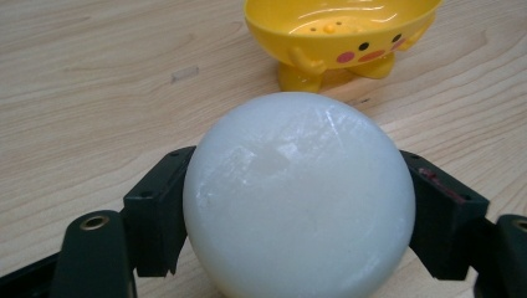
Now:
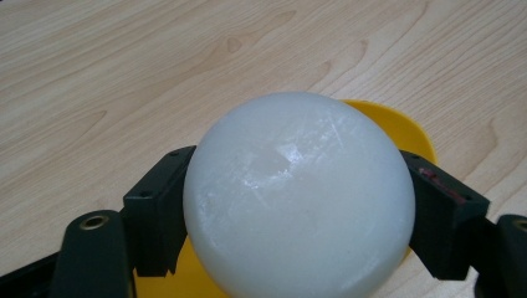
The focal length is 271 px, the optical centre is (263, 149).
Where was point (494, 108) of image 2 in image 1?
[486, 25]
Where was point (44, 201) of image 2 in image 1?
[149, 29]
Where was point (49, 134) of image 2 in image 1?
out of view
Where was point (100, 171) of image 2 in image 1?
[192, 19]
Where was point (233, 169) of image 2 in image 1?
moved
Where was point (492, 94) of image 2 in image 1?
[486, 18]
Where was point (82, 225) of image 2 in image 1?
on the gripper
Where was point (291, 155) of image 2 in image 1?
moved
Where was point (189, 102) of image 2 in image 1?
out of view
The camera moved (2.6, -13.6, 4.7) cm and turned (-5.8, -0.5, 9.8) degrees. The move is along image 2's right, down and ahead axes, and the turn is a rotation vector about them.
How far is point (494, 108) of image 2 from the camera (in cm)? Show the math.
Same point in image 1: (486, 25)
Lens distortion: small
Corrected for the turn = (486, 25) rotated by (5.8, 0.5, -9.8) degrees = (475, -51)
Parallax in y = -51 − 108 = -159 px
Pixels from centre = -51 − 149 = -200 px
Depth = (focal length × move down − pixels from centre × move ahead) ÷ parallax = (271 × (-13.6) − (-200) × 4.7) ÷ (-159) = (-3685.6 − (-940)) ÷ (-159) = -2745.6 ÷ (-159) = 17.3 cm
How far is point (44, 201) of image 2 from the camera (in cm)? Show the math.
Same point in image 1: (149, 29)
Lens distortion: small
Corrected for the turn = (149, 29) rotated by (5.8, 0.5, -9.8) degrees = (124, 18)
Parallax in y = 18 − 201 = -183 px
Pixels from centre = 18 − 149 = -131 px
Depth = (focal length × move down − pixels from centre × move ahead) ÷ parallax = (271 × (-13.6) − (-131) × 4.7) ÷ (-183) = (-3685.6 − (-615.7)) ÷ (-183) = -3069.9 ÷ (-183) = 16.8 cm
